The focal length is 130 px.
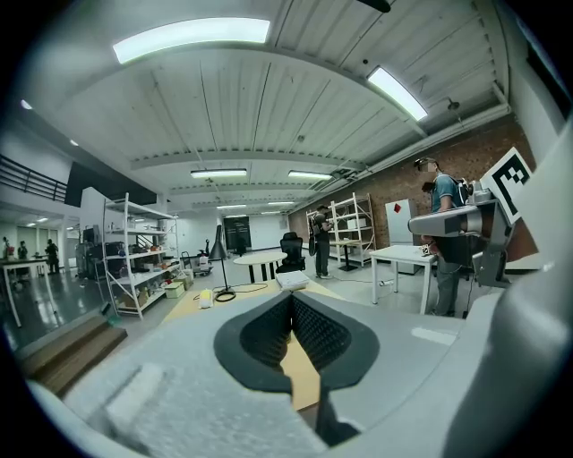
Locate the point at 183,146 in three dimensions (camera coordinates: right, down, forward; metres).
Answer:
(-1.853, -1.428, 1.810)

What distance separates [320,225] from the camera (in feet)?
9.31

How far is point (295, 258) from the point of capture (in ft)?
9.04

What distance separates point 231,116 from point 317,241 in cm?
269.8

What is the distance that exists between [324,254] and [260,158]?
93.55 inches

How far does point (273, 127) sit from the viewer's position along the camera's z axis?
6.142 feet

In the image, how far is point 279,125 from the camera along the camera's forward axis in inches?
72.47

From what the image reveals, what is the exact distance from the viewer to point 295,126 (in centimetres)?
189.6

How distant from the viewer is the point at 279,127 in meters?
1.88

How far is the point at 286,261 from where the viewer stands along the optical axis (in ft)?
9.17

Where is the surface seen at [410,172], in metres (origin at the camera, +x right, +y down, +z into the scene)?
(2.669, -1.207, 2.241)

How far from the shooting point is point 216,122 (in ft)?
5.03

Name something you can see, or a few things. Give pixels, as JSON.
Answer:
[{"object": "table", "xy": [303, 377]}]
